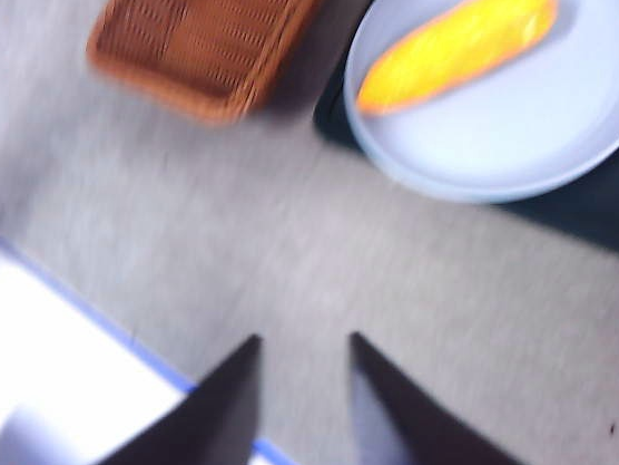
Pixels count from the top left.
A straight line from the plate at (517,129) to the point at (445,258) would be 9.9 centimetres long.
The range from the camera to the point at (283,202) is 40.0 centimetres.
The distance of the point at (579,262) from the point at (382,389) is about 27.0 centimetres.
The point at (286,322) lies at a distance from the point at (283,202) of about 9.5 centimetres.
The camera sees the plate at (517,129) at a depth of 34.1 centimetres.
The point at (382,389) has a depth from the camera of 9.0 centimetres.
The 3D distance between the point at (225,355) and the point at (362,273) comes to 12.4 centimetres.
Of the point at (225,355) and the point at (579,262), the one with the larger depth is the point at (225,355).
